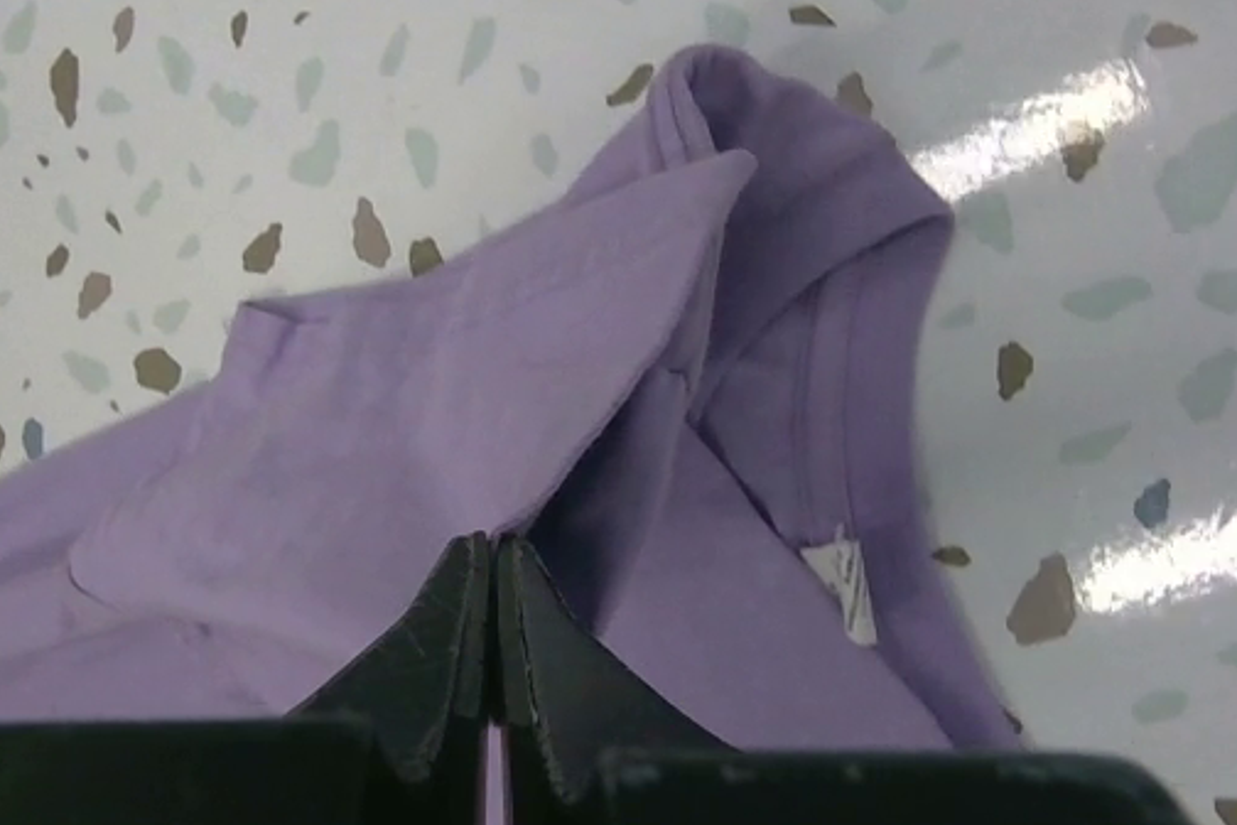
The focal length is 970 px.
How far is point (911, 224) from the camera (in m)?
0.218
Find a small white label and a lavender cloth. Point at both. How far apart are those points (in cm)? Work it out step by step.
Small white label: at (835, 563), depth ≈ 23.2 cm
Lavender cloth: at (661, 379), depth ≈ 22.3 cm
Offset in the image plane ≈ 6.2 cm
Depth offset = 23.2 - 22.3 = 0.9 cm
Distance = √(offset in the image plane² + depth offset²) = √(6.2² + 0.9²) = 6.3 cm
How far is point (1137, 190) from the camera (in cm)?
20.1
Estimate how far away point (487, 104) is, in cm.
26.2
